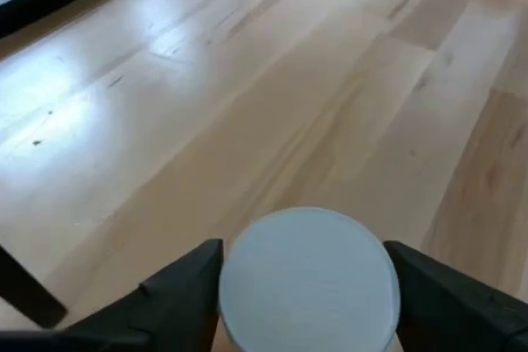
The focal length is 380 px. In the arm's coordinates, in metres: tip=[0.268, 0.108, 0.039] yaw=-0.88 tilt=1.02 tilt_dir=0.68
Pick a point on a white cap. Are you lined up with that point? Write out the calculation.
White cap: pixel (310, 288)
Spot straight below the gripper: (309, 259)
Offset right in the picture ≈ -0.001 m
Offset up in the picture ≈ -0.014 m
Picture right, in the arm's axes = (cos(yaw), sin(yaw)) = (cos(-0.88), sin(-0.88)) = (0.637, -0.771)
Picture up, in the arm's axes = (-sin(yaw), cos(yaw)) = (0.771, 0.637)
Move = offset right × picture right + offset up × picture up = -0.001 × (0.637, -0.771) + (-0.014) × (0.771, 0.637) = (-0.011, -0.008) m
New position = tip + move = (0.268, 0.108) + (-0.011, -0.008) = (0.257, 0.100) m
Length of the move = √((-0.011)² + (-0.008)²) = 0.014 m
Lined up (within 0.02 m)? 0.014 < 0.02, so yes
